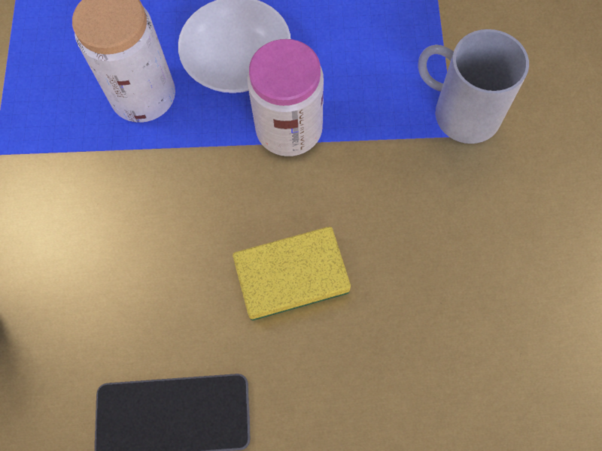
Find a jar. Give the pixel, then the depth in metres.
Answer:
[287, 96], 0.683 metres

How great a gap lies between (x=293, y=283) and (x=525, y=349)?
0.256 meters

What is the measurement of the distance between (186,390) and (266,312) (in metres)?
0.116

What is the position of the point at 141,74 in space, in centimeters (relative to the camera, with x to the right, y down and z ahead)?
(-17.3, -16.4, 73.4)

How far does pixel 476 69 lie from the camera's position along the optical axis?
0.792 meters

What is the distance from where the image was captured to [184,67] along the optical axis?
81.1 cm

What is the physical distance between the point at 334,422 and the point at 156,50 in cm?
44.0

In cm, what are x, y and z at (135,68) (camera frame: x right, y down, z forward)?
(-17.6, -16.7, 72.0)

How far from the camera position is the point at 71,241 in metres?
0.772

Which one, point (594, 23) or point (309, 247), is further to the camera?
point (594, 23)

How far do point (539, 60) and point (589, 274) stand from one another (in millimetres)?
279

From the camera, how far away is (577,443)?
0.685 metres

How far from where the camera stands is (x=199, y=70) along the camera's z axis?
0.833 m

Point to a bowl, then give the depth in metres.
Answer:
[227,41], 0.856 metres

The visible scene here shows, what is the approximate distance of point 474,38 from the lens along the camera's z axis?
2.408 feet

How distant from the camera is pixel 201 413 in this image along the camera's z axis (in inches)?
27.36

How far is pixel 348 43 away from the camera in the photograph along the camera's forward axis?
0.857 metres

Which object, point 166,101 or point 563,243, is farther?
point 166,101

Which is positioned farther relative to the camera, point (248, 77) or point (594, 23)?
point (594, 23)
